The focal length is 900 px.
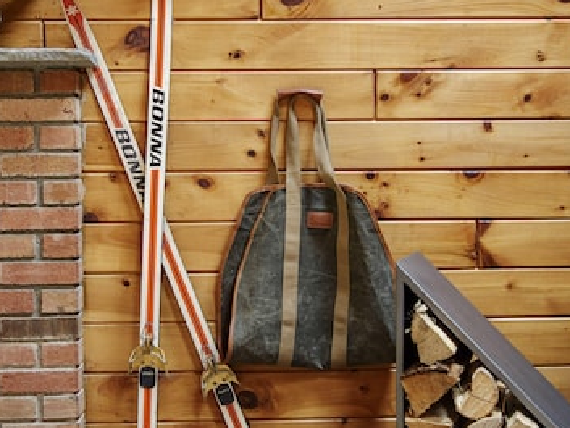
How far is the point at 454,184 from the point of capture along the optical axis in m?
2.24

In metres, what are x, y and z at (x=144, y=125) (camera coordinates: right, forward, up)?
(-0.34, 2.17, 0.21)

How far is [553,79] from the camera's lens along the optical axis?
2247 mm

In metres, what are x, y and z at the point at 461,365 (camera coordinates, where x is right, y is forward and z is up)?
(0.35, 1.81, -0.30)

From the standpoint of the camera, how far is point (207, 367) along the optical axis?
2.18m

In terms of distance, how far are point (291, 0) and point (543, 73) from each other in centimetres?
65

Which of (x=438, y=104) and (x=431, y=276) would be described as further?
(x=438, y=104)

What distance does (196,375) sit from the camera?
221 centimetres

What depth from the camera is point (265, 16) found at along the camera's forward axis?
85.9 inches

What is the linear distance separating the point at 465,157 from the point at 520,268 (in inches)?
12.2

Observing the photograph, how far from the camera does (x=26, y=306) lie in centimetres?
207

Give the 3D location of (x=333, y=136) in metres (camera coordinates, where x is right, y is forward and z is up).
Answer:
(0.12, 2.21, 0.19)

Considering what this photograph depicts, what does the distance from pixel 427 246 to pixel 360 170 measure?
249mm

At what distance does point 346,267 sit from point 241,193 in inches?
12.3

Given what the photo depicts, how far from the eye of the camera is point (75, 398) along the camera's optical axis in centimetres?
210

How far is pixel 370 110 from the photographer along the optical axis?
7.27 ft

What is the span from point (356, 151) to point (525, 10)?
1.78 ft

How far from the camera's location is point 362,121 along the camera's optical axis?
2.21 metres

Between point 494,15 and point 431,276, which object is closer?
point 431,276

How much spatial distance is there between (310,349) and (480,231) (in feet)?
1.68
